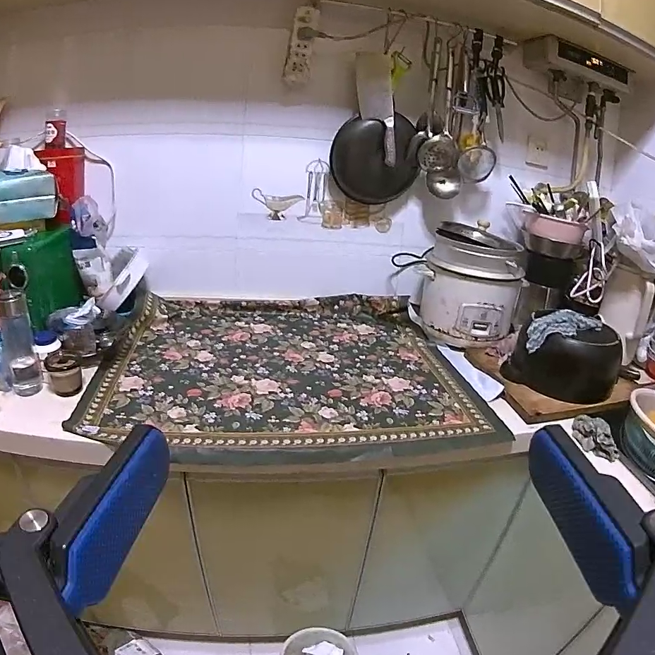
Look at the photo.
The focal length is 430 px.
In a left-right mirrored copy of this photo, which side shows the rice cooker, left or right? Left.
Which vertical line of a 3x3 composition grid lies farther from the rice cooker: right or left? Left.
